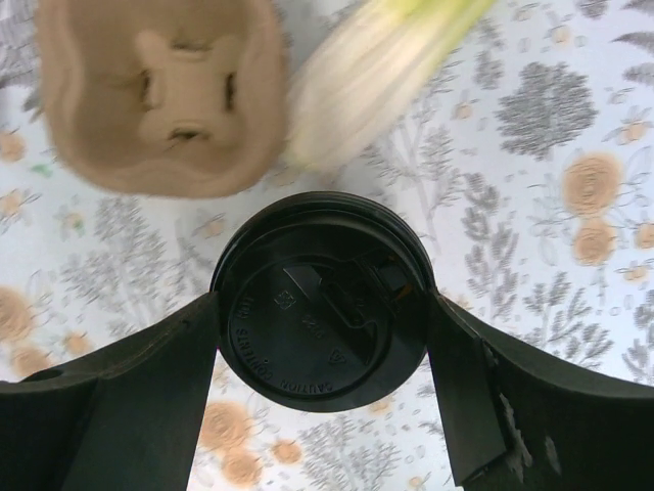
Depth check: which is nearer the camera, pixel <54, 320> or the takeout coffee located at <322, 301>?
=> Closer: the takeout coffee located at <322, 301>
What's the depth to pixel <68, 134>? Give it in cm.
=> It's about 18.1 centimetres away.
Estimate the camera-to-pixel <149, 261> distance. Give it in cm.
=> It's 27.0 centimetres away.
